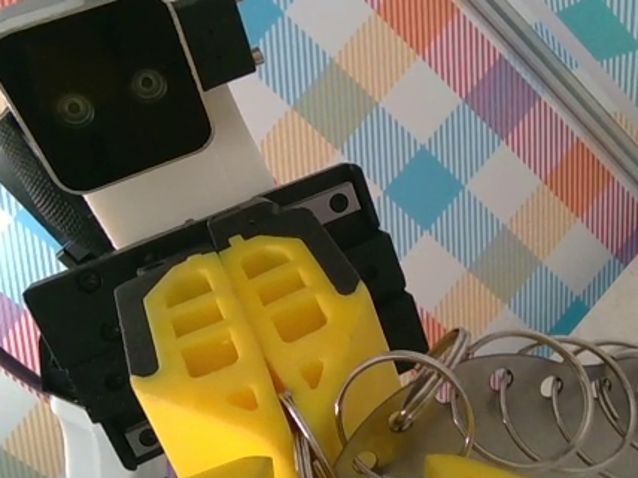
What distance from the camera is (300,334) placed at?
119 mm

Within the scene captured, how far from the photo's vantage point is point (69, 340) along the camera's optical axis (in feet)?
0.51

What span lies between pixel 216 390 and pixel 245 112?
2.355ft

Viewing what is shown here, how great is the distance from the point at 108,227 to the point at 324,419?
0.10 metres

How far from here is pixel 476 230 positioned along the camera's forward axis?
33.91 inches

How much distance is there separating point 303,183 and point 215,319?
2.64 inches

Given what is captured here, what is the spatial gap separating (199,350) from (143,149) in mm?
60

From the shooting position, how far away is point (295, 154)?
808 mm

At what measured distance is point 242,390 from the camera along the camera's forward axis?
0.10 metres

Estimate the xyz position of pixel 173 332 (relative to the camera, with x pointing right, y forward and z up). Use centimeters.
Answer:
(-3.0, 12.2, -2.0)

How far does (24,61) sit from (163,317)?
0.07m

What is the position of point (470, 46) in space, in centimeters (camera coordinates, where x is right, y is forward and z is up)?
(21.4, 83.0, 27.1)

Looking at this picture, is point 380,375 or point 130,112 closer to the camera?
point 380,375

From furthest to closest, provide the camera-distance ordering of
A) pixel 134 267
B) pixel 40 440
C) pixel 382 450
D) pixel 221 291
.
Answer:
pixel 40 440 → pixel 134 267 → pixel 221 291 → pixel 382 450

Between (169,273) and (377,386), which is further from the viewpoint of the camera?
(169,273)

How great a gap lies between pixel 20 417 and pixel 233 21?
0.80 metres

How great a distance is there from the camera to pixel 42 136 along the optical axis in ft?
0.46

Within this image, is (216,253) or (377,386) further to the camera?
(216,253)

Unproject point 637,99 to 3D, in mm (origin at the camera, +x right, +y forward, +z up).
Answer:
(421, 765, 185)

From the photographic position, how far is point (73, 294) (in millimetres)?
154

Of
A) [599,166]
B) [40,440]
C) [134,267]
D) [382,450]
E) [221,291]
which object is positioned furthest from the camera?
[599,166]

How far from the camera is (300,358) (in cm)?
10.9

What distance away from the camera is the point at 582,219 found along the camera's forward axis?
89.0cm
